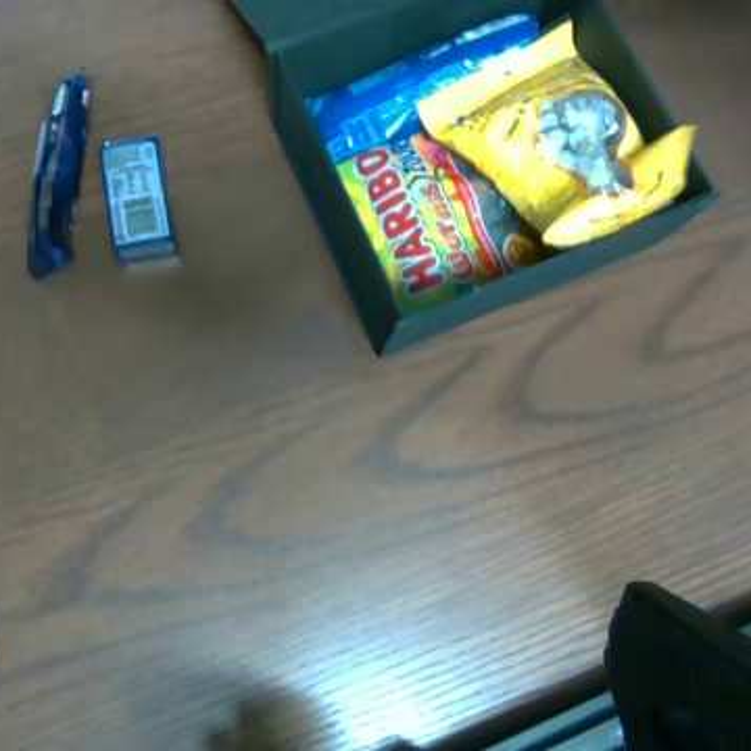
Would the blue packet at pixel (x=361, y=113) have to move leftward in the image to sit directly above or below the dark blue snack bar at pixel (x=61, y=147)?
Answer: yes
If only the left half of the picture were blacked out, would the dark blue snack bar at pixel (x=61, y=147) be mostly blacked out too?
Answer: yes
